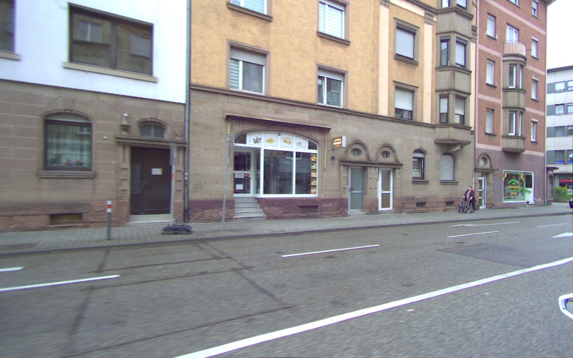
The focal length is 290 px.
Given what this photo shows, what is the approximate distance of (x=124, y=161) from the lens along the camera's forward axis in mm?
9555

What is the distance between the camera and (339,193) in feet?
46.0

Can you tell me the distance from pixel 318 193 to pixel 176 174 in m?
6.27

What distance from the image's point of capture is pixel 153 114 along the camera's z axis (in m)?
10.1

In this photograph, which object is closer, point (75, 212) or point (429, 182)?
point (75, 212)

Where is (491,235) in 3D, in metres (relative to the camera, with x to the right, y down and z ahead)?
(6.10, 1.58, 8.85)

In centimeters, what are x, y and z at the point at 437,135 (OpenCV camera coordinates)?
(885, -258, 1741)

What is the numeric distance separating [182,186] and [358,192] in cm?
881

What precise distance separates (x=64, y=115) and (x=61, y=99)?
0.48 meters

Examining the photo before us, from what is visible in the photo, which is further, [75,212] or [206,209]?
[206,209]

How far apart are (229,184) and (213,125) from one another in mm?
2223

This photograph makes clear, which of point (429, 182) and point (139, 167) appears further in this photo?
point (429, 182)

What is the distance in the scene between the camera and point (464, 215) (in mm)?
15090

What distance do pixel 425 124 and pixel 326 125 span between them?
7.37m

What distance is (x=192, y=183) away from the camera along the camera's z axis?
10.7 meters

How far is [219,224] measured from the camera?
10206 mm

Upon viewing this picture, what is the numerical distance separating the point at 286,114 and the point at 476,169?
49.3 feet

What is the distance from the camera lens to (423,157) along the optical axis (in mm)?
17335

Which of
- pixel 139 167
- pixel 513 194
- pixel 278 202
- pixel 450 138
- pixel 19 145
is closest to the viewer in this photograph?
pixel 19 145

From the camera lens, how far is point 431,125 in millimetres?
17465

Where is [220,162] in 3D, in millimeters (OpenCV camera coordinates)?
(-2615, -683, 11237)

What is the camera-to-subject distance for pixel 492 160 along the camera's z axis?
68.0ft

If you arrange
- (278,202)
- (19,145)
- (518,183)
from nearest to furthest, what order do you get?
(19,145)
(278,202)
(518,183)
